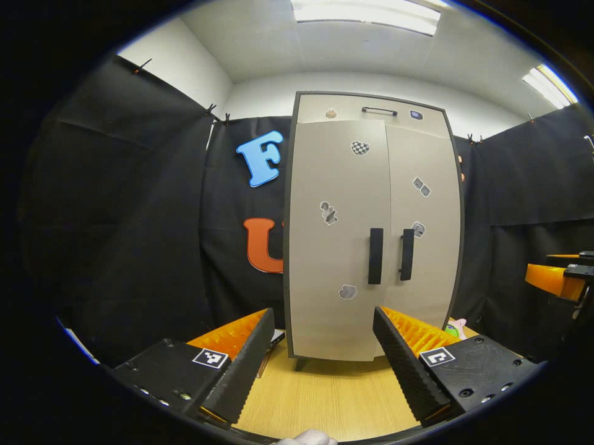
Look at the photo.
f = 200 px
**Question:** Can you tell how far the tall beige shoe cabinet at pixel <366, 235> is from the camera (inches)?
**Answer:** 17.4

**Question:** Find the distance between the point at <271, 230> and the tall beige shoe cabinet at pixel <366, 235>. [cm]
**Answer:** 67.1

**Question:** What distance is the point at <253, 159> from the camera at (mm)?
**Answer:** 1104

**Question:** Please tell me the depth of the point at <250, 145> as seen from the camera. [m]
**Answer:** 1.108

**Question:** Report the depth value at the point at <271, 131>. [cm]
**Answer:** 110.2

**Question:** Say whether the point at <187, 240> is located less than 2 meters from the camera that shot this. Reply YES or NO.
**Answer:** YES

